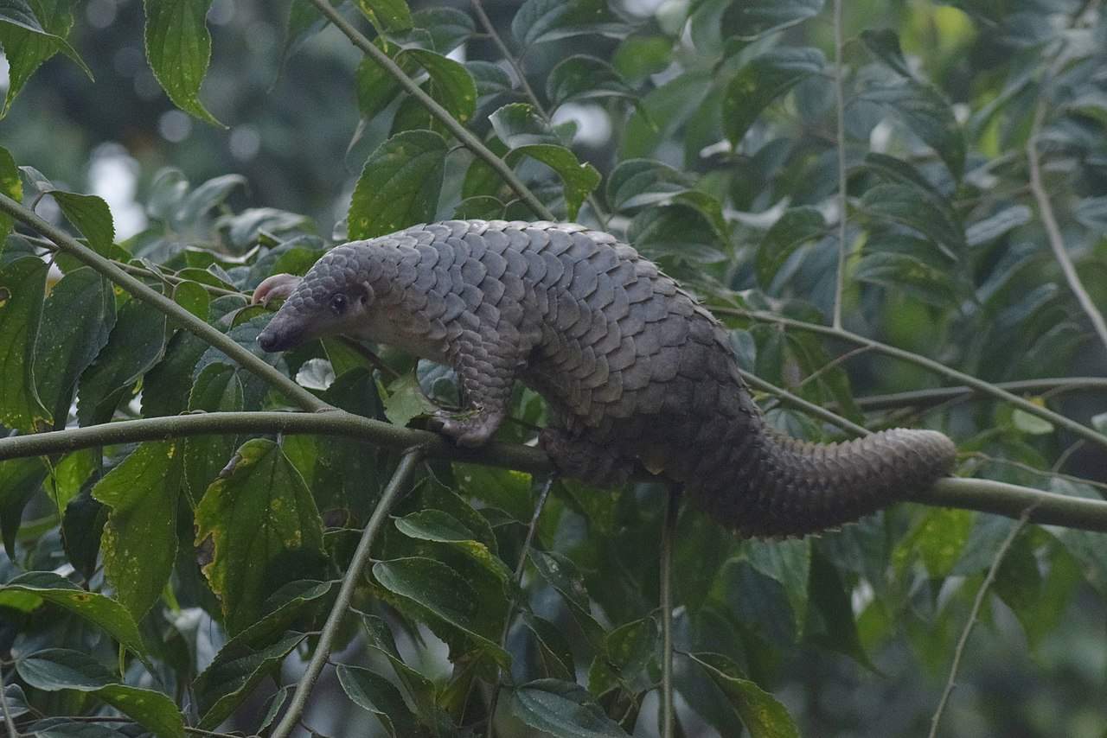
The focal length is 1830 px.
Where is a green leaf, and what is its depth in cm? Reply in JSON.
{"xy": [258, 531], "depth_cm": 120.4}
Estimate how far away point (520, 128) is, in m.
1.42
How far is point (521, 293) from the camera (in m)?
1.26
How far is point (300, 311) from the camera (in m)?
1.24
